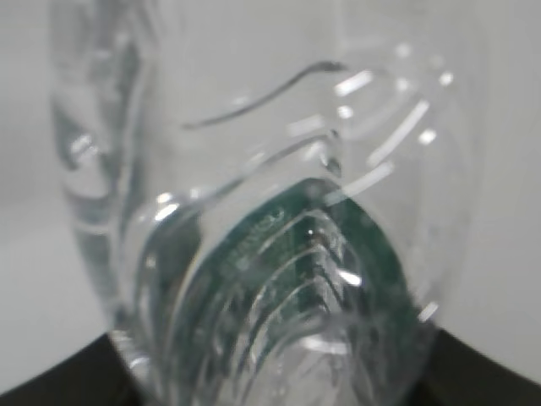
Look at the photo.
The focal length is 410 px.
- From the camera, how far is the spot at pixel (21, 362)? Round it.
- About 31 cm.
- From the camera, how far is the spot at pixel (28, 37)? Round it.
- About 27 cm.
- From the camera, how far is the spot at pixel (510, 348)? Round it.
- About 32 cm.
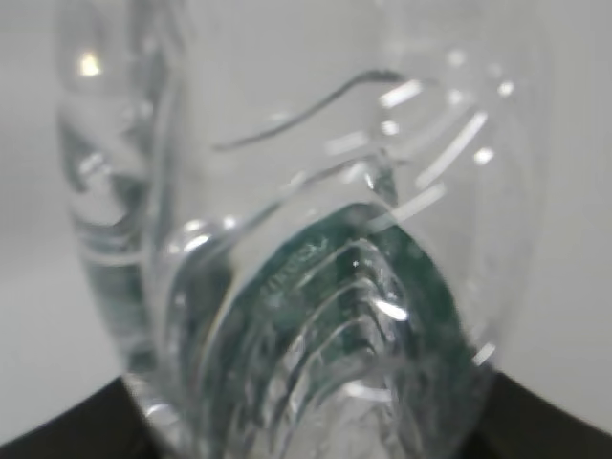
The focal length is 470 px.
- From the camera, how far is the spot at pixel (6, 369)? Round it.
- About 29 cm.
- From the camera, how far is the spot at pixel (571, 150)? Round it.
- About 35 cm.
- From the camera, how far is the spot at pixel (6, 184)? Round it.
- About 27 cm.
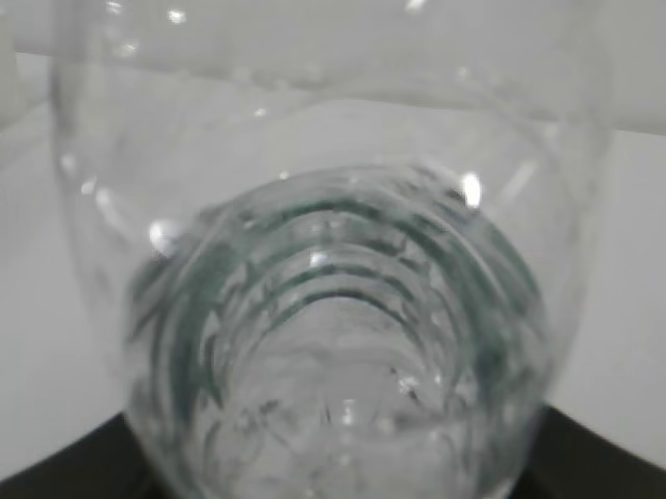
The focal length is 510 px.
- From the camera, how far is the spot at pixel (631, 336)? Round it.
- About 26 cm.
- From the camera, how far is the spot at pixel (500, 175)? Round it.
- About 39 cm.
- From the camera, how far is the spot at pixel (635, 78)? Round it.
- About 42 cm.
